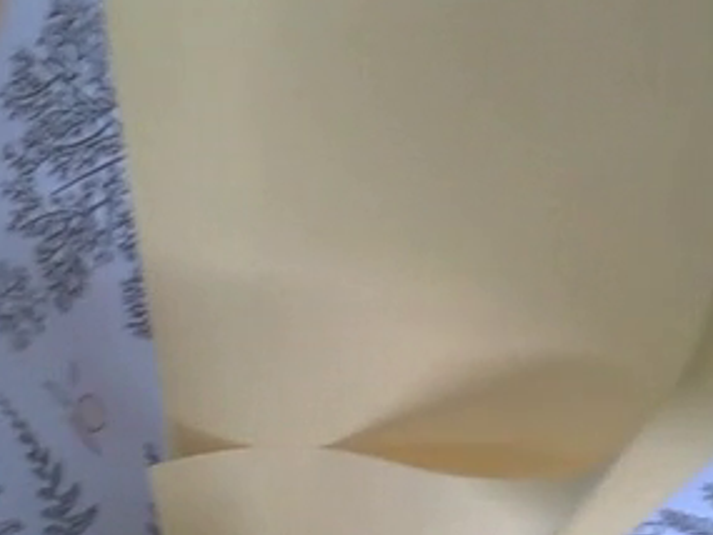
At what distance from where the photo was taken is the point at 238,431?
0.166 m

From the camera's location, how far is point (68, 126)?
0.597 ft

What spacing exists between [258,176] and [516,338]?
0.163 feet

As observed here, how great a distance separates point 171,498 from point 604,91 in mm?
101

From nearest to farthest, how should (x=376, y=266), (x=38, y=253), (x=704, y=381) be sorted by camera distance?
(x=704, y=381) < (x=376, y=266) < (x=38, y=253)

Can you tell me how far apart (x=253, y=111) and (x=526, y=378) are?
0.199 ft

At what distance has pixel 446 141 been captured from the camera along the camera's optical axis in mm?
143

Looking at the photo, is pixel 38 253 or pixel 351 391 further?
pixel 38 253

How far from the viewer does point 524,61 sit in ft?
0.449

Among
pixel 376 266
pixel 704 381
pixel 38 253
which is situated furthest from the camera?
pixel 38 253

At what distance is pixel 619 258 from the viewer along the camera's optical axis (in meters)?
0.132

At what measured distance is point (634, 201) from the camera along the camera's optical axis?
0.429 feet

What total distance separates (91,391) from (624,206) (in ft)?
0.346

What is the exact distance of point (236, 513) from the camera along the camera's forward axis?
0.167m

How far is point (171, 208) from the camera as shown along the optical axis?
0.171 metres

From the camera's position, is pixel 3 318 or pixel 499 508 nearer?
pixel 499 508

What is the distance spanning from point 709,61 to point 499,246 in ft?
0.112

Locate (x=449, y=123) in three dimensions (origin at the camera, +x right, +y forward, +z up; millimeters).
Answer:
(12, 143, 20)

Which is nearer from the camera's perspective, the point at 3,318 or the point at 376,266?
the point at 376,266

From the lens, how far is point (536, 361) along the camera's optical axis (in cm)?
13.9

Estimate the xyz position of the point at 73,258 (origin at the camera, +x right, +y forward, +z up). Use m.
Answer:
(-0.054, 0.184, 0.002)

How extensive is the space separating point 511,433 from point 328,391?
0.101ft

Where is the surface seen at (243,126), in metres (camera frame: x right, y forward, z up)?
(-0.019, 0.161, 0.023)
